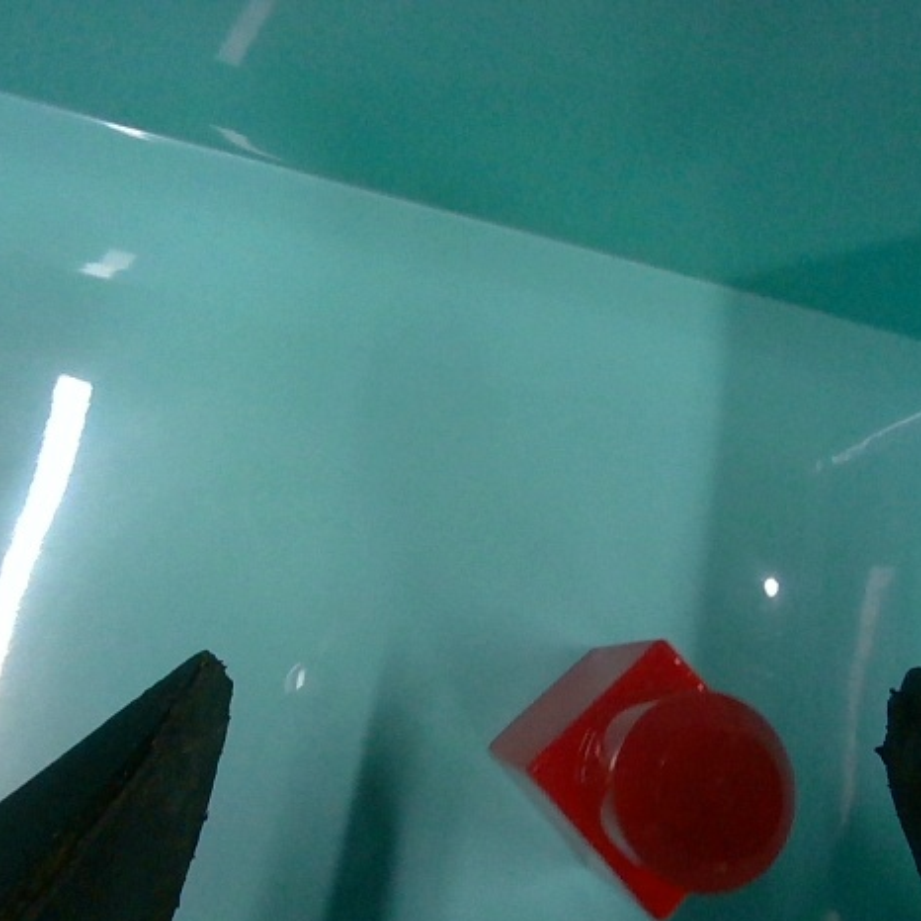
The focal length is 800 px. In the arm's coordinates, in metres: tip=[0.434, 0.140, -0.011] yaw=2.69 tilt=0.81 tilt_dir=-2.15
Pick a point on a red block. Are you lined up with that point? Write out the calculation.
Red block: at (659, 781)
Spot straight below the gripper: (487, 690)
Offset right in the image ~ 0.016 m
Offset up in the image ~ -0.012 m
Image right, in the arm's axes = (cos(yaw), sin(yaw)) = (cos(2.69), sin(2.69)) = (-0.900, 0.436)
Image up, in the arm's axes = (-sin(yaw), cos(yaw)) = (-0.436, -0.900)
Move = offset right * image right + offset up * image up = 0.016 * (-0.900, 0.436) + (-0.012) * (-0.436, -0.900) = (-0.009, 0.018) m
New position = tip + move = (0.434, 0.140) + (-0.009, 0.018) = (0.425, 0.158) m
Length of the move = sqrt((-0.009)**2 + 0.018**2) = 0.02012 m
Lined up (within 0.02 m)? 0.02012 >= 0.02, so no
